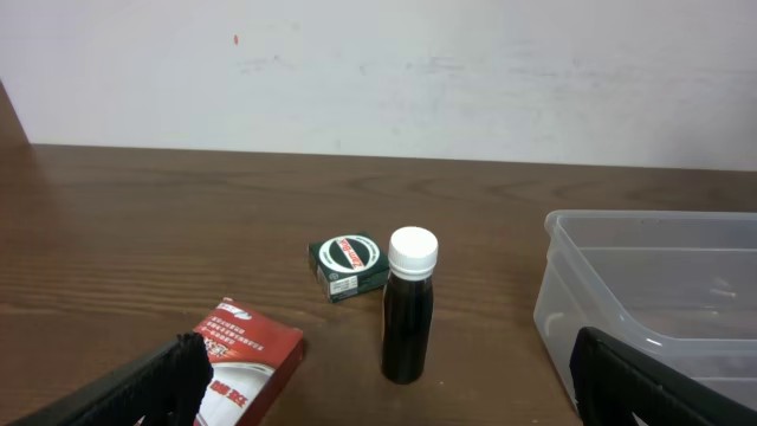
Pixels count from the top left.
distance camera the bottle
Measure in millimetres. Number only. 229
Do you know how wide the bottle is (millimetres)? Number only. 31
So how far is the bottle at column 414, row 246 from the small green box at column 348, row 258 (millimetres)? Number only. 134
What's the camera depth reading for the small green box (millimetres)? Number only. 352
